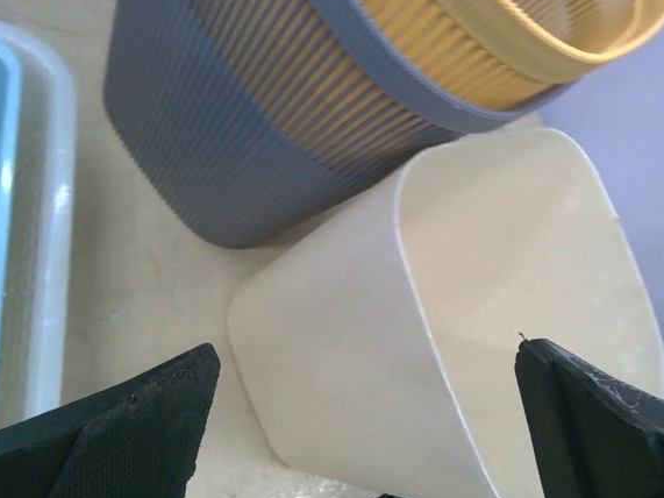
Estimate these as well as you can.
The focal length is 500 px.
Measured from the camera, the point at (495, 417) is 40.3 cm away.
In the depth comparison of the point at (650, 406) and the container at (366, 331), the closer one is the point at (650, 406).
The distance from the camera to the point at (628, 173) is 73.3 cm.
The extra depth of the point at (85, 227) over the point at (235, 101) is 12.5 cm.
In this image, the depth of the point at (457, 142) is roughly 25.7 cm.
